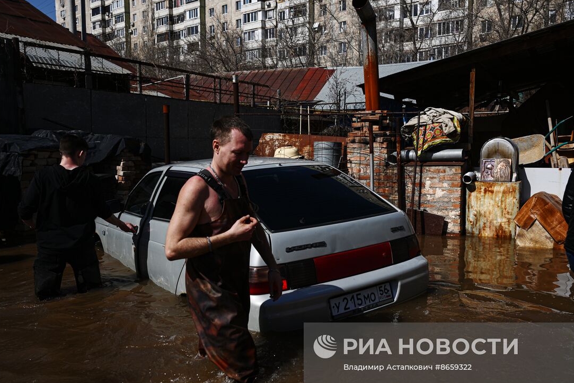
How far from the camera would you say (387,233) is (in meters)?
3.57

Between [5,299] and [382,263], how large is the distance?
4.02 m

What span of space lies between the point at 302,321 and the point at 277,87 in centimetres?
2376

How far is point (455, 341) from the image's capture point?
3.35 metres

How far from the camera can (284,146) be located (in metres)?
11.6

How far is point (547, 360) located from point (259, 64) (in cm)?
4405

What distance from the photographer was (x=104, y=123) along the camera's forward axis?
38.1 feet

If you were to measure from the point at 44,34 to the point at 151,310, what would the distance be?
15527 millimetres

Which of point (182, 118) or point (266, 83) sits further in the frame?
point (266, 83)

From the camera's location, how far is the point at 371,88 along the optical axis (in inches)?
351

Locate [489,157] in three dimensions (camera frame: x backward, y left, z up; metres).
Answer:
(-7.65, -3.55, 0.59)

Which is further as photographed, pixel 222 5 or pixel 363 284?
pixel 222 5

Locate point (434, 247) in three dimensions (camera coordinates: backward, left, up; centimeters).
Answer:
(-690, -232, -88)

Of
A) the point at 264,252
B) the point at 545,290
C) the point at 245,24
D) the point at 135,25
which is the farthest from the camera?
the point at 135,25

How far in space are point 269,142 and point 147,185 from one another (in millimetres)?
7344

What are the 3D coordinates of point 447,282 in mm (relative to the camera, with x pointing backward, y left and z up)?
(-5035, -1842, -1044)

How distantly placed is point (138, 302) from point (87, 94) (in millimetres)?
8230

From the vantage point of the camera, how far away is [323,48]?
42.5 m

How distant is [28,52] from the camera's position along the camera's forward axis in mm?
12663

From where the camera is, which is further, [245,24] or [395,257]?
[245,24]

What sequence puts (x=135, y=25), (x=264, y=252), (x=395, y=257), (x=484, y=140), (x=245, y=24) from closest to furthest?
1. (x=264, y=252)
2. (x=395, y=257)
3. (x=484, y=140)
4. (x=245, y=24)
5. (x=135, y=25)

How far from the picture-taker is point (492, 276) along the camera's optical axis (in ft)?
17.2

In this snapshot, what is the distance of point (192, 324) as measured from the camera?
12.8 feet
